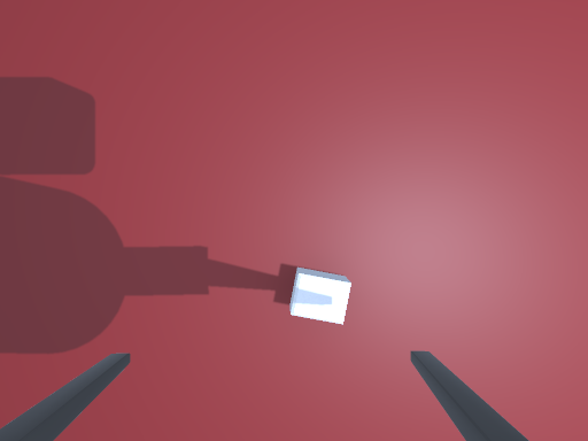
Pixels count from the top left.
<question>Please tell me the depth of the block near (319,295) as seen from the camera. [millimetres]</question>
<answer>178 millimetres, roughly.</answer>
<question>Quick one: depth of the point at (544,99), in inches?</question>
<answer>Estimated at 7.8 inches.</answer>
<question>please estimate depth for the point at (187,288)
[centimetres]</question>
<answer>Its depth is about 19.8 centimetres.</answer>
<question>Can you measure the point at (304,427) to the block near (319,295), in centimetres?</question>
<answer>~8.8 centimetres</answer>
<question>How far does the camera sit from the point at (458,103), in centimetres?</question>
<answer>Depth: 19.8 centimetres.</answer>
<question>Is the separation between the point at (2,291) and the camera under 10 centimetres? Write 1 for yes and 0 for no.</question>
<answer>0</answer>
